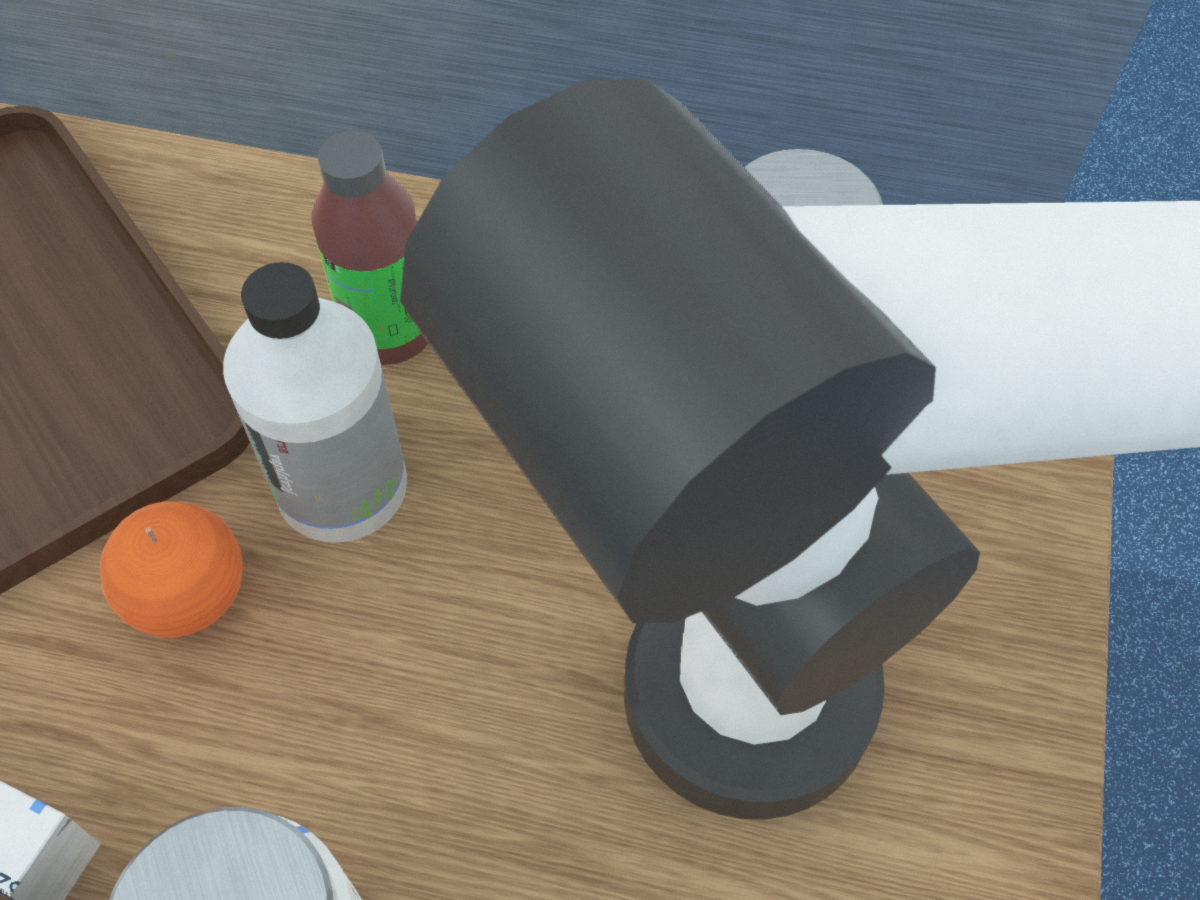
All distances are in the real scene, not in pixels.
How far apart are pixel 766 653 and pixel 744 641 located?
0.037ft

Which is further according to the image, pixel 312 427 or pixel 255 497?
pixel 255 497

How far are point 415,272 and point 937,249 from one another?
12.3 centimetres

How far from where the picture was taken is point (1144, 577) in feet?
4.832

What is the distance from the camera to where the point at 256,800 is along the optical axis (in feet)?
1.968

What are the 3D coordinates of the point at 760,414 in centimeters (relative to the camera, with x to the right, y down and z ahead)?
(3.1, -0.7, 26.0)

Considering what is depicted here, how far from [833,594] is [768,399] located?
7.04 inches

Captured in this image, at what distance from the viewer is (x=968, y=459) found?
1.101ft

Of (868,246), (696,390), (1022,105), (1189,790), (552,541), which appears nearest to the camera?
(696,390)

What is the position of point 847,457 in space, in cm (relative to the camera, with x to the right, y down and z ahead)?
(5.7, 0.2, 30.5)

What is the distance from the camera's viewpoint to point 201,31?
42.01 inches

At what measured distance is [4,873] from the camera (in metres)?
0.536

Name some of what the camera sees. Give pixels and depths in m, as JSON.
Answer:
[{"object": "bottle", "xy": [315, 407], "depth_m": 0.570}]

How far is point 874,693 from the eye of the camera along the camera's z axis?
1.937 feet

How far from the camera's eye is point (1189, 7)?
1.950 metres

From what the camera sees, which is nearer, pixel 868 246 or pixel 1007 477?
pixel 868 246

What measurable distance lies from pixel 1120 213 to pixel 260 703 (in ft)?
1.457

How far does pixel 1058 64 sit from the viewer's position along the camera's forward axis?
0.910m
